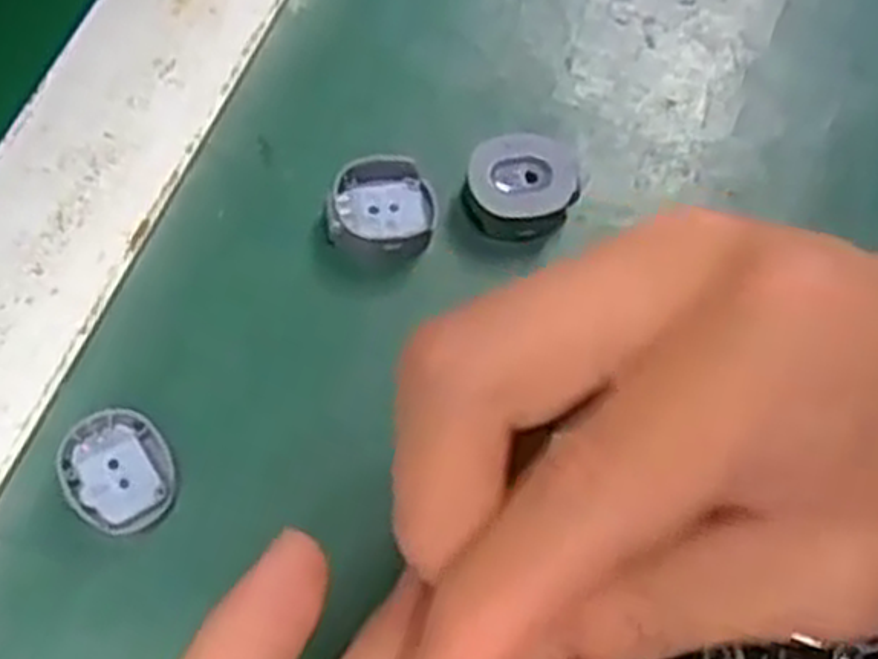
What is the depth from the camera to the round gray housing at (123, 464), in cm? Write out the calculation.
Edges: (116, 408), (116, 535)
Physical size across the view ≈ 3.0 cm
Apparent size = 535 - 408 = 127 px
Focal length ≈ 1180 px
Depth = focal length × physical size / apparent size = 1180 × 3.0 / 127 = 27.9 cm
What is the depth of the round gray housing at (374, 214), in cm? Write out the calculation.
Edges: (324, 210), (437, 210)
Physical size across the view ≈ 3.0 cm
Apparent size = 437 - 324 = 113 px
Depth = focal length × physical size / apparent size = 1180 × 3.0 / 113 = 31.3 cm
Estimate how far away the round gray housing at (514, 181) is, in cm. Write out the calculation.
Edges: (462, 188), (581, 188)
Physical size across the view ≈ 3.2 cm
Apparent size = 581 - 462 = 119 px
Depth = focal length × physical size / apparent size = 1180 × 3.2 / 119 = 31.7 cm
